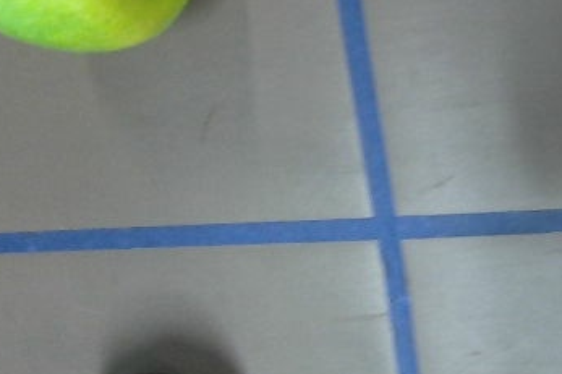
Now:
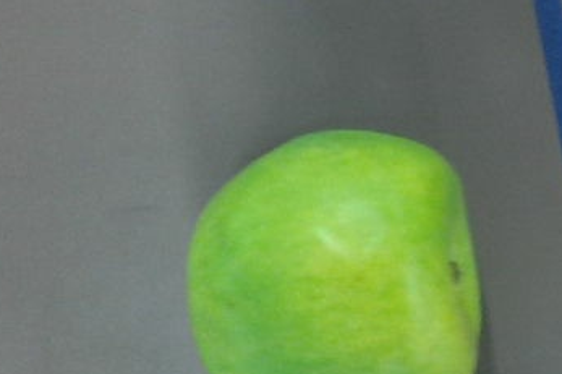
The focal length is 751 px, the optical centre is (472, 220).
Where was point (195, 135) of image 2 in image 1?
out of view
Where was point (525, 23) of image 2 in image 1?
out of view
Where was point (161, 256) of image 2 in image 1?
out of view
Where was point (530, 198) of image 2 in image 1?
out of view
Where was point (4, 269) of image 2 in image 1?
out of view
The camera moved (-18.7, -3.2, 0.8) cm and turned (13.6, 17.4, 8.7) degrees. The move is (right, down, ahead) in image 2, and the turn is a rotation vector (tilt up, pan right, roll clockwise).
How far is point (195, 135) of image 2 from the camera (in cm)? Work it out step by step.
In image 1: out of view, so can't triangulate
Depth by eye: about 23.5 cm
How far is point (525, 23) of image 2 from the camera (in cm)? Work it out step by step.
In image 1: out of view, so can't triangulate
Depth by eye: about 25.0 cm
